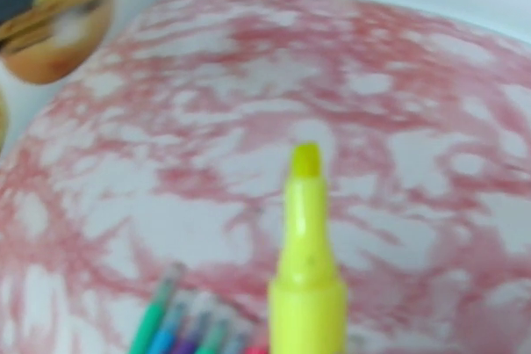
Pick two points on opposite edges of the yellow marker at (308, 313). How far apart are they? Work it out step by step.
Actual size ≈ 1.4 cm
Endpoints: (268, 313), (347, 313)
Size in pixels = 347 − 268 = 79 px
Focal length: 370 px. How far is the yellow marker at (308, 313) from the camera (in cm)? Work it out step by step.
Distance = focal length × actual size ÷ size in pixels = 370 × 1.4 ÷ 79 = 6.6 cm
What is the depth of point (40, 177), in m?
0.373
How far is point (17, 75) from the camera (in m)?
0.450
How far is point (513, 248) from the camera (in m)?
0.249
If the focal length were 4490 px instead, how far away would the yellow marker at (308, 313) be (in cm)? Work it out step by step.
Distance = focal length × actual size ÷ size in pixels = 4490 × 1.4 ÷ 79 = 79.6 cm
